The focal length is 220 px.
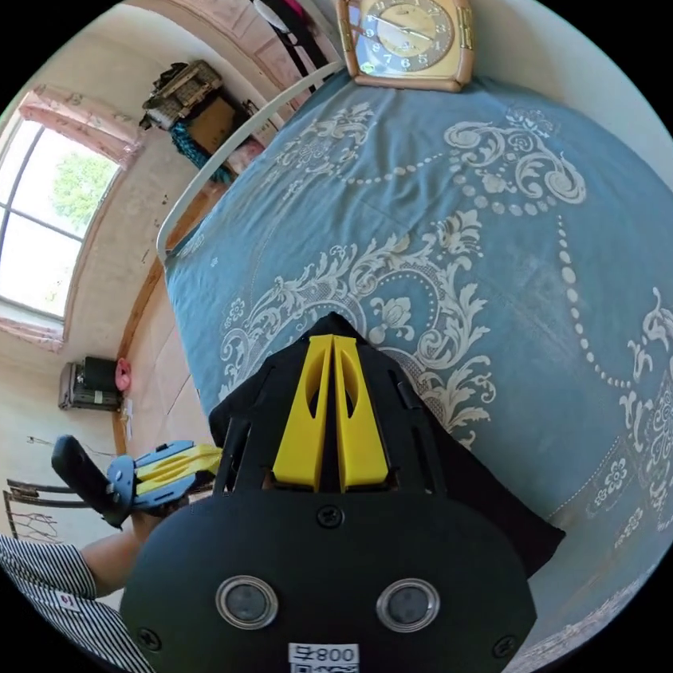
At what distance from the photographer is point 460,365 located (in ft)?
0.837

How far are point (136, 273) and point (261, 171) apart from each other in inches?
137.19

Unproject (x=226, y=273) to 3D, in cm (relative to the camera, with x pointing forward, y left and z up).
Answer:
(52.5, 28.5, 16.6)

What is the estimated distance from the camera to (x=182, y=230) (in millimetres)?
2528

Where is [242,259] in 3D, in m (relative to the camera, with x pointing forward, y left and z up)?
(0.507, 0.233, 0.192)

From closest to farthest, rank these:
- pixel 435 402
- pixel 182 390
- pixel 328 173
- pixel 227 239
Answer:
pixel 435 402 → pixel 328 173 → pixel 227 239 → pixel 182 390

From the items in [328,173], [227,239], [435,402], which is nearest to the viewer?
[435,402]

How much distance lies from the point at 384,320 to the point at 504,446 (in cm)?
23.2

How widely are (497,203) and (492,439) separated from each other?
34.5 centimetres

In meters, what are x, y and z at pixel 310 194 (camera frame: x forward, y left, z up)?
(0.453, 0.057, 0.326)

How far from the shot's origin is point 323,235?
405 mm

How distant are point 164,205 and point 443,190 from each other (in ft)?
11.750

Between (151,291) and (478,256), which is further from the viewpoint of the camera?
(151,291)

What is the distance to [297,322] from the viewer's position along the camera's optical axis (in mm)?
382

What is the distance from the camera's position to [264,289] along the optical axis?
1.450 feet

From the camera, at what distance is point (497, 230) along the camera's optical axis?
0.857 ft

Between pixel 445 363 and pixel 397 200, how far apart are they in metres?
0.288

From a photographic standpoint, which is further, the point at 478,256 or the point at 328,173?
the point at 328,173

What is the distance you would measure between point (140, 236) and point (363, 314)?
3.716 m

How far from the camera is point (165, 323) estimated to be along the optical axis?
2375mm

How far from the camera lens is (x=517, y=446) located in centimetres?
19.8

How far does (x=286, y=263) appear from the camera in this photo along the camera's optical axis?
0.432m
